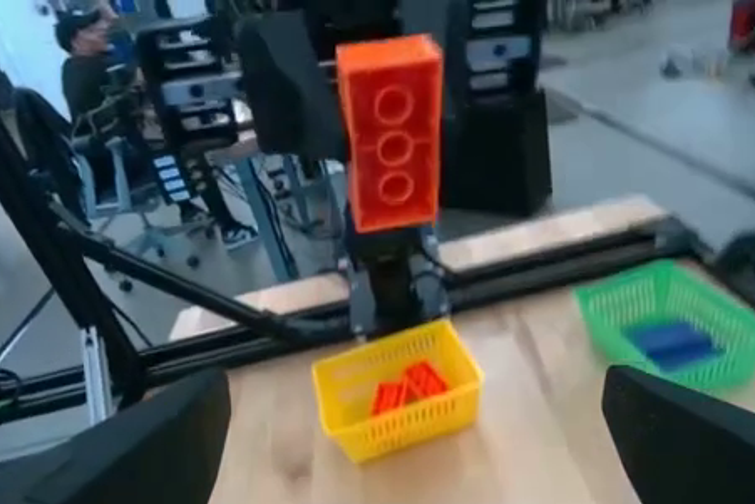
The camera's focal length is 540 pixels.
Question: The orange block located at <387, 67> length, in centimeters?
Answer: 6.9 centimeters

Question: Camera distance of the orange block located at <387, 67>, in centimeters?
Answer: 18.0 centimeters

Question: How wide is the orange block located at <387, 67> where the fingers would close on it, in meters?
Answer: 0.032 meters

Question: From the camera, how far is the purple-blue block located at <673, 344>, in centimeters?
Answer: 51.3 centimeters

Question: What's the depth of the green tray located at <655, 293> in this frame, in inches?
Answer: 23.0 inches

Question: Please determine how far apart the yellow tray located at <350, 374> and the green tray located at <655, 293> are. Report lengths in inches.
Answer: 13.4 inches

